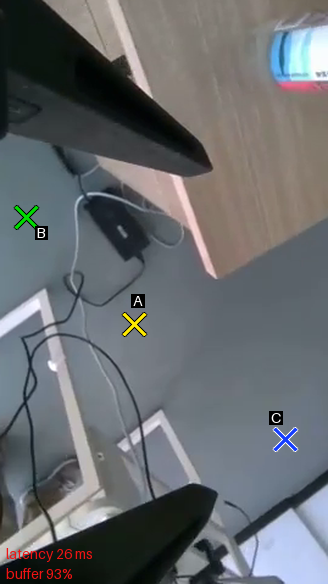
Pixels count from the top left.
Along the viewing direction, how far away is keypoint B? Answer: 3.5 feet.
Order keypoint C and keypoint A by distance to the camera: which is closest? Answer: Keypoint A.
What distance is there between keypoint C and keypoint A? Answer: 4.0 feet.
